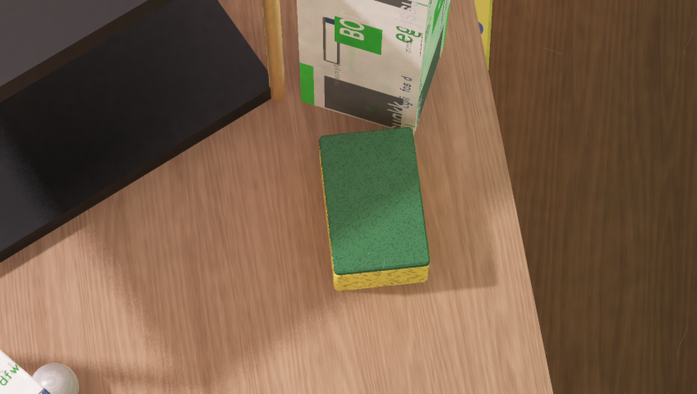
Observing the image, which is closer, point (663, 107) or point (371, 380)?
point (371, 380)

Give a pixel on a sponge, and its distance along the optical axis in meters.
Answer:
(374, 208), 1.096 meters

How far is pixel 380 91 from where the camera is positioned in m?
1.105

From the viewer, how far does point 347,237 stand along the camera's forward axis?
1.090 m

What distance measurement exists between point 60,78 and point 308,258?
19.2cm

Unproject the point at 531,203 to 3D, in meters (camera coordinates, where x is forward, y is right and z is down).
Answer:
(1.778, 0.176, 0.006)

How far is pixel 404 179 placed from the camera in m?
1.102

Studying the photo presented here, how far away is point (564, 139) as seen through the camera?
1.800 m

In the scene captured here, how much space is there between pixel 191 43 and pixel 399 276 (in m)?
0.200

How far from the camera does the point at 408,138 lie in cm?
111.1

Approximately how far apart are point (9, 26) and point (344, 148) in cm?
24.8

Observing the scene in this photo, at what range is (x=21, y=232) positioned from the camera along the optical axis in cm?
111.3

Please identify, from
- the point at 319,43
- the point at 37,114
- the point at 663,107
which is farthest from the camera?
the point at 663,107

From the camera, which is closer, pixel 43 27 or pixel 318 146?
pixel 43 27

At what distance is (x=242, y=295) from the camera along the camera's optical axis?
111.8 cm

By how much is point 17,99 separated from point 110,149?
0.068 meters

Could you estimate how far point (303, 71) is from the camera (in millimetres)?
1113

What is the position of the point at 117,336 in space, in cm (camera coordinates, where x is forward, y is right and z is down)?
(110.9, -13.9, 8.4)
